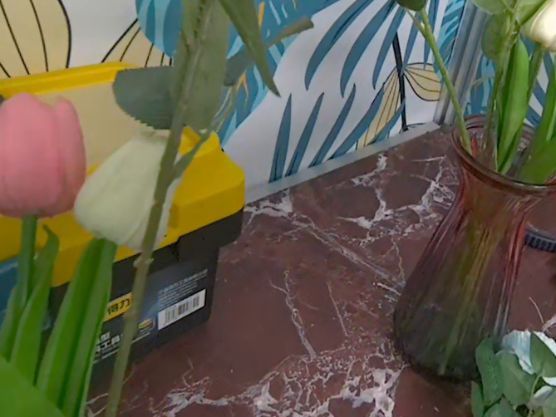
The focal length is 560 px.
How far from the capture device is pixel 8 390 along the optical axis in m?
0.187

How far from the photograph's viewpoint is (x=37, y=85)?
1.511ft

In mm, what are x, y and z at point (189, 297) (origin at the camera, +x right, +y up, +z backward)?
(-68, -68, -494)

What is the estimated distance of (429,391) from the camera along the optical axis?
19.66 inches

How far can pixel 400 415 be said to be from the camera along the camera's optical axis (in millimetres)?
480

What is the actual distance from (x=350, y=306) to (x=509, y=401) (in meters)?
0.175

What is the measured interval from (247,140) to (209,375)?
0.279 meters

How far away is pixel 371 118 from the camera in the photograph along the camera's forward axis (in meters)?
0.815

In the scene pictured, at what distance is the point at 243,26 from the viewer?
188 millimetres

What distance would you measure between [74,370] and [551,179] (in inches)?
13.30

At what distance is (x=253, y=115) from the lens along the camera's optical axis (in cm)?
66.9

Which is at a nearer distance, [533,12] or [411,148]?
[533,12]

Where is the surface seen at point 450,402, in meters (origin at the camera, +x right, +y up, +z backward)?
(0.157, -0.163, -0.492)

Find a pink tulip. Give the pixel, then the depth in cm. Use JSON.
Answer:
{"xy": [25, 152], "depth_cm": 22.9}

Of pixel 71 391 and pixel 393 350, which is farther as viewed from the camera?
pixel 393 350

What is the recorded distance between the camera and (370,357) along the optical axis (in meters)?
0.522

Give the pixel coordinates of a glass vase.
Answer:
(468, 257)

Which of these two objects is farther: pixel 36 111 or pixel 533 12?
pixel 533 12

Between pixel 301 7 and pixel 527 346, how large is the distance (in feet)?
1.364
